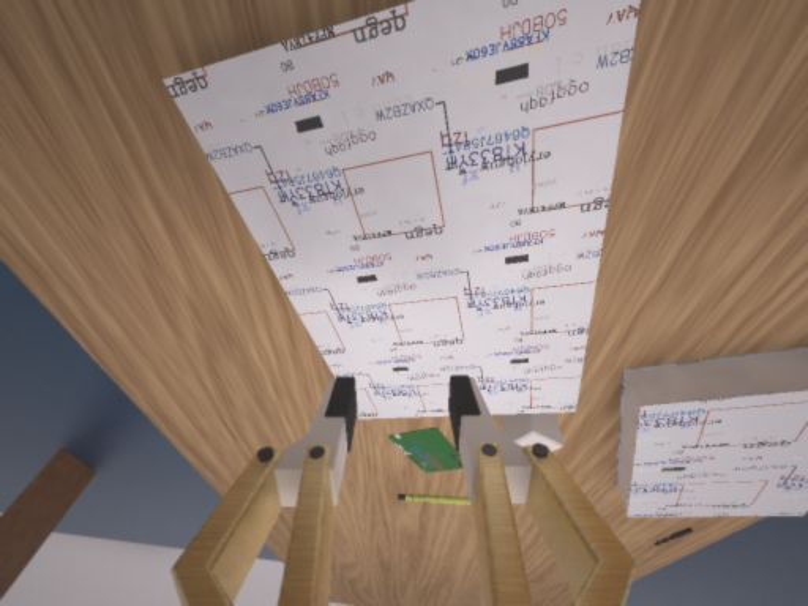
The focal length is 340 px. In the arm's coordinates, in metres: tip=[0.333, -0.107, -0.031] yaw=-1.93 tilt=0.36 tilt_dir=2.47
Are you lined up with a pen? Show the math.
Pen: pixel (434, 497)
Going straight down, the gripper lands at: (414, 295)
Error right in the picture: about 0.030 m
Error up in the picture: about -0.335 m
Picture right, in the arm's axes = (cos(yaw), sin(yaw)) = (cos(-1.93), sin(-1.93)) = (-0.352, -0.936)
Picture up, in the arm's axes = (-sin(yaw), cos(yaw)) = (0.936, -0.352)
Move = error right * picture right + error up * picture up = 0.030 * (-0.352, -0.936) + (-0.335) * (0.936, -0.352) = (-0.324, 0.090) m
New position = tip + move = (0.333, -0.107) + (-0.324, 0.090) = (0.009, -0.017) m
Distance to move = sqrt((-0.324)^2 + 0.090^2) = 0.336 m
Lined up (within 0.02 m)? 0.336 >= 0.02, so no
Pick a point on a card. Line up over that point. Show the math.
Card: pixel (428, 450)
Going straight down, the gripper lands at: (414, 295)
Error right in the picture: about 0.016 m
Error up in the picture: about -0.219 m
Picture right, in the arm's axes = (cos(yaw), sin(yaw)) = (cos(-1.93), sin(-1.93)) = (-0.352, -0.936)
Picture up, in the arm's axes = (-sin(yaw), cos(yaw)) = (0.936, -0.352)
Move = error right * picture right + error up * picture up = 0.016 * (-0.352, -0.936) + (-0.219) * (0.936, -0.352) = (-0.211, 0.062) m
New position = tip + move = (0.333, -0.107) + (-0.211, 0.062) = (0.122, -0.045) m
Distance to move = sqrt((-0.211)^2 + 0.062^2) = 0.220 m
Lined up before moving (within 0.02 m)? 0.220 >= 0.02, so no
